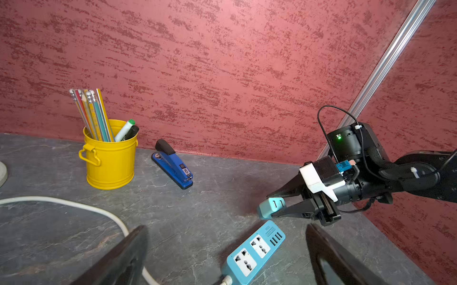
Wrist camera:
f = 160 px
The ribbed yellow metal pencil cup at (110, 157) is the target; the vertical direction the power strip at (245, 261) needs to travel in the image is up.
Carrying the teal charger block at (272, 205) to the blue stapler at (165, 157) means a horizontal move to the left in the frame.
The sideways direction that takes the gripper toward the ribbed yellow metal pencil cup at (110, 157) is left.
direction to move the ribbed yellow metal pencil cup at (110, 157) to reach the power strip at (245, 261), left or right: right
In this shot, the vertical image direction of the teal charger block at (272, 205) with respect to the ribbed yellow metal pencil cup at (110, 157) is down.
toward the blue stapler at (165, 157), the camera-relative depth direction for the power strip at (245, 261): farther
